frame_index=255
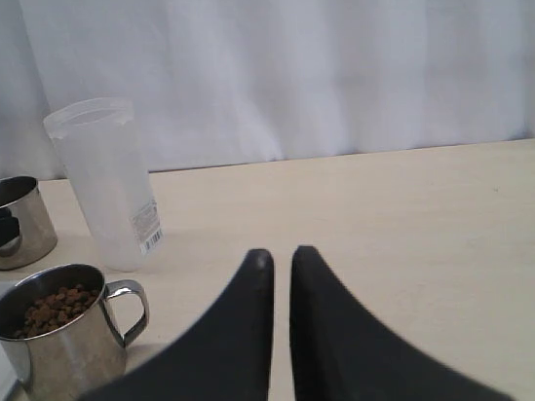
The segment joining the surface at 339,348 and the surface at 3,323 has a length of 38.6 cm.
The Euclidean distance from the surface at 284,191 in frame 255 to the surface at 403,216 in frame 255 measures 16.5 cm.
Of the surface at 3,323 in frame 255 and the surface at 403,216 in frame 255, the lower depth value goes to the surface at 3,323 in frame 255.
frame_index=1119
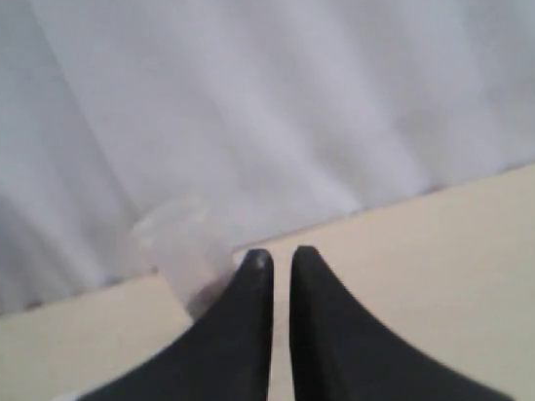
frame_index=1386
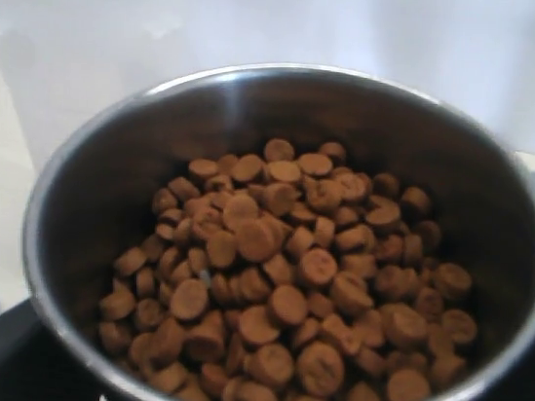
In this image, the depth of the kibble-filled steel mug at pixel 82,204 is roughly 9.2 cm.
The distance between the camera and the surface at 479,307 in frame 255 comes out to 43.7 cm.
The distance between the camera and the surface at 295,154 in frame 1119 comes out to 63.5 cm.
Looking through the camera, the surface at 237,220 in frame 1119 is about 69.1 cm away.
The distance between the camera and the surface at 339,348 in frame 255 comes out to 7.2 cm.
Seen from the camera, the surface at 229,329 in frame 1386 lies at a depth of 8.0 cm.
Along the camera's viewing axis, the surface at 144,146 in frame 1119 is 63.5 cm out.
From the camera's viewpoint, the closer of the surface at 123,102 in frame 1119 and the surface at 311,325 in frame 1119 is the surface at 311,325 in frame 1119.
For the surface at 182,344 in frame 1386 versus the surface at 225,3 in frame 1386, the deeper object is the surface at 225,3 in frame 1386.
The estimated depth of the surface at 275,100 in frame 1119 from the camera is 59.7 cm.
